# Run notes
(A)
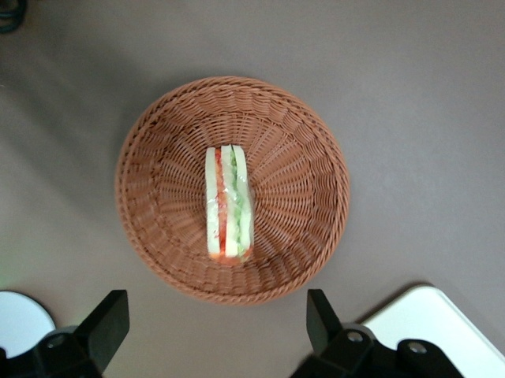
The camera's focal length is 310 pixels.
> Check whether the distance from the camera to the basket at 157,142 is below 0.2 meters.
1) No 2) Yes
1
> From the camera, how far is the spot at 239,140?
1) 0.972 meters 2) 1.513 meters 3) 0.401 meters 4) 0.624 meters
3
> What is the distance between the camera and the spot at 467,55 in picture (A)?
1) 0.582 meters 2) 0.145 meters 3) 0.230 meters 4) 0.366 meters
4
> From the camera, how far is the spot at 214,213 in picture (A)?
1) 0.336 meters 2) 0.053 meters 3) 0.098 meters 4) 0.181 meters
1
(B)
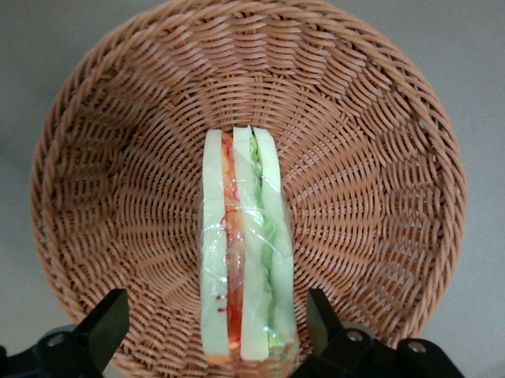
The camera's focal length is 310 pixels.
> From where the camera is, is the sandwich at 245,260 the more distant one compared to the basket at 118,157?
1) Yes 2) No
2
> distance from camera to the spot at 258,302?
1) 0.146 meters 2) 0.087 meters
1
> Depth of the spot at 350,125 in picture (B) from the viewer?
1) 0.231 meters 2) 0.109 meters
1
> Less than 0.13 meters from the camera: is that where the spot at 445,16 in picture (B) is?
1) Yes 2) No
2
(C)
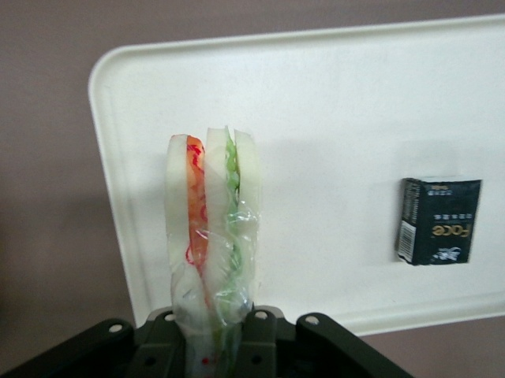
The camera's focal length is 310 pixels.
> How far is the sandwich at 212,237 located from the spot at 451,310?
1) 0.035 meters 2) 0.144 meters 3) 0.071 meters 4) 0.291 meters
4
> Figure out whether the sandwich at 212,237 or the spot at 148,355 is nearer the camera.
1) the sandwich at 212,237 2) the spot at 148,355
2
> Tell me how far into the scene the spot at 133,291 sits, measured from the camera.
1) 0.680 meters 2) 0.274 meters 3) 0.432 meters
2
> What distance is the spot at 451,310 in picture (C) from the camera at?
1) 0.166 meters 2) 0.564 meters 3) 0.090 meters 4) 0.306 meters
4
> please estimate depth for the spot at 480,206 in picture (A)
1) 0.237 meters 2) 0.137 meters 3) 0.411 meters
3
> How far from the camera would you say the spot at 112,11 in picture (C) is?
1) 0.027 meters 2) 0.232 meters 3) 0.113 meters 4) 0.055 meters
2
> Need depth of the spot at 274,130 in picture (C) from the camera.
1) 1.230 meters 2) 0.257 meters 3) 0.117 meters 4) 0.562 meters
2
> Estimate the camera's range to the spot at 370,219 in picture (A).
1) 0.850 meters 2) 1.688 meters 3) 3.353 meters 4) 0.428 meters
4
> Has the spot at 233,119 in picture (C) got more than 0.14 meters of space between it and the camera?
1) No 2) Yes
2
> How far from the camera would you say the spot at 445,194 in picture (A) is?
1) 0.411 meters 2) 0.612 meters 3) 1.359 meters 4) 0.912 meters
1
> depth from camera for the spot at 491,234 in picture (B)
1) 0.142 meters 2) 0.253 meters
2
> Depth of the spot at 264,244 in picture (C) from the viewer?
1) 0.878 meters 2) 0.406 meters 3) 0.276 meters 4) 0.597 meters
3
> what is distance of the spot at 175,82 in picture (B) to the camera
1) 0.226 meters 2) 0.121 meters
1
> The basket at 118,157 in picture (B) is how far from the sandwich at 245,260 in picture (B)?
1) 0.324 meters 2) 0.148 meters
2
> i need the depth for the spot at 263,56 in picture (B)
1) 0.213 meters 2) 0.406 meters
1
